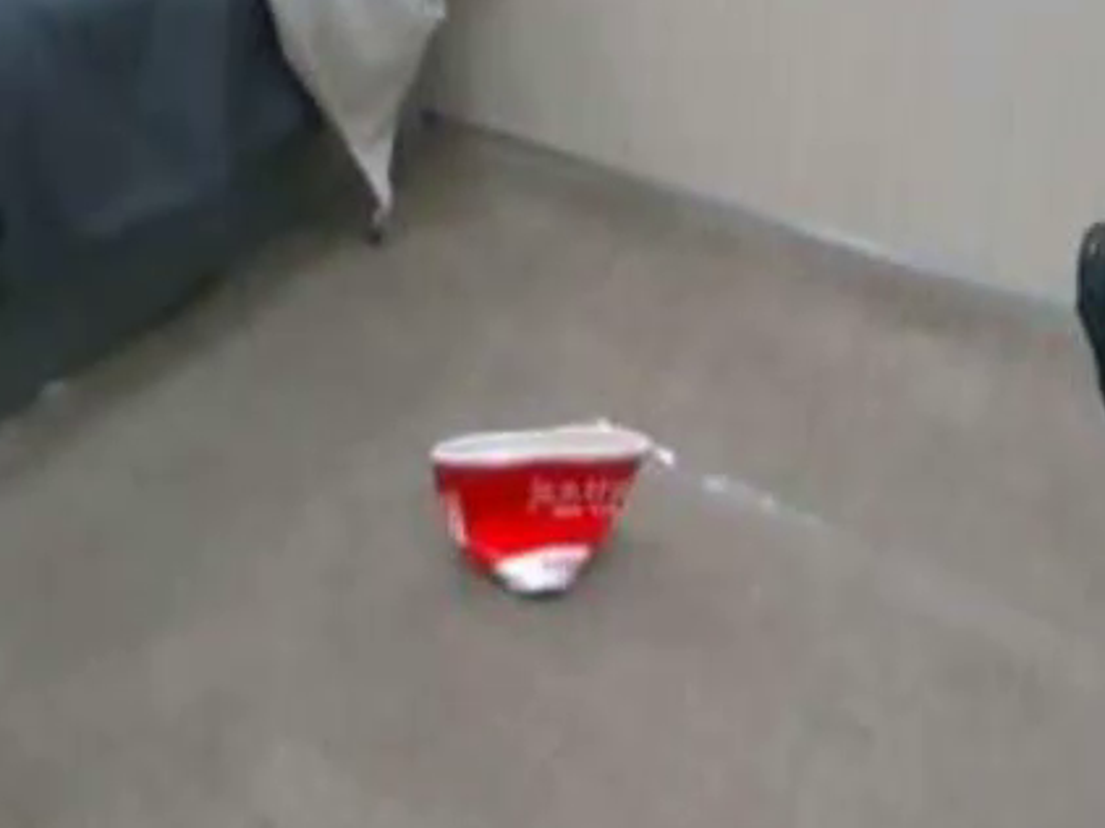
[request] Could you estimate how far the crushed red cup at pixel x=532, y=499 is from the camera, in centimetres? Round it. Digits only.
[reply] 93
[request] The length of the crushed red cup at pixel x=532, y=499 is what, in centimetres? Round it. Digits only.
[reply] 13
